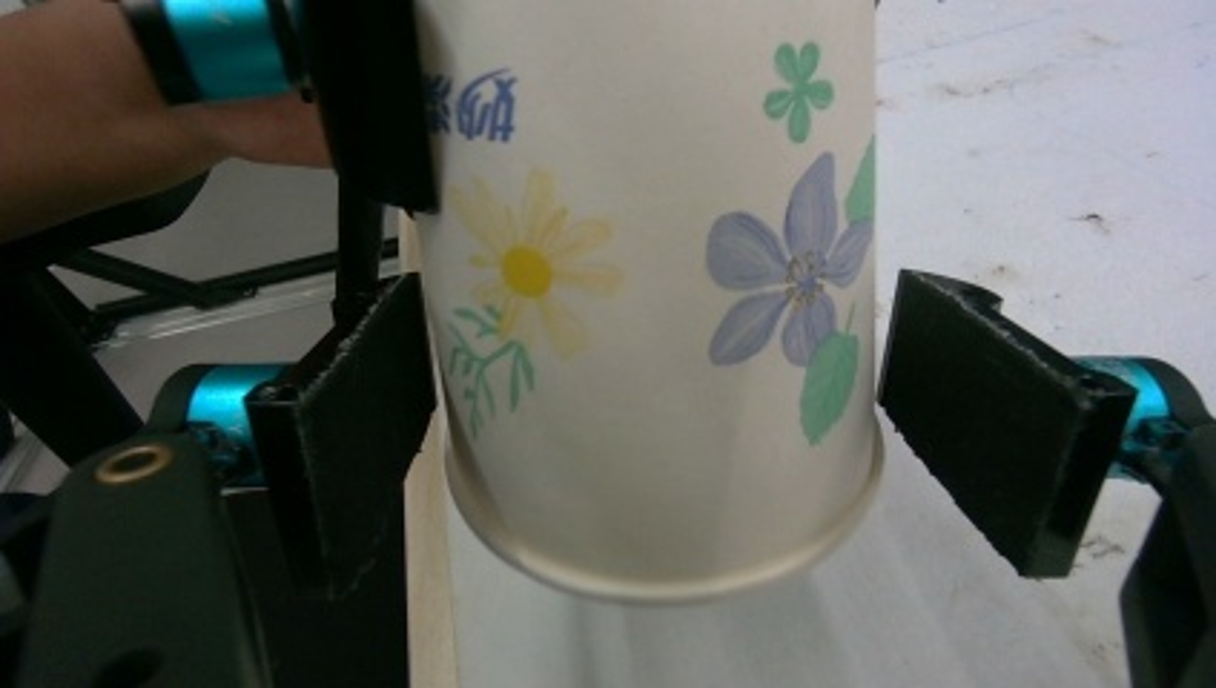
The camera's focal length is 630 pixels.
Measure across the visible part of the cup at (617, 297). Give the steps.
Real span ~ 6.3 cm
Opposite edges: (428, 301), (873, 293)
Span in the image = sqrt((873 - 428)**2 + (301 - 293)**2) = 445 px
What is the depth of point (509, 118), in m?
0.072
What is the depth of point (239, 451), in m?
0.076
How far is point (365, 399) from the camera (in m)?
0.083
